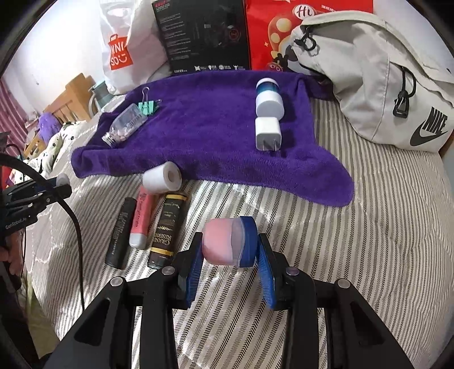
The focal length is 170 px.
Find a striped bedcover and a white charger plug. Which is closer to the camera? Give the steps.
Striped bedcover: at (220, 332), depth ~ 10.5 cm
White charger plug: at (268, 137), depth ~ 16.8 cm
Depths: 10.5 < 16.8
Closer to the camera: striped bedcover
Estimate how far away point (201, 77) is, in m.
0.266
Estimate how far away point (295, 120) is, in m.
0.208
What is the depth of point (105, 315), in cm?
4.3
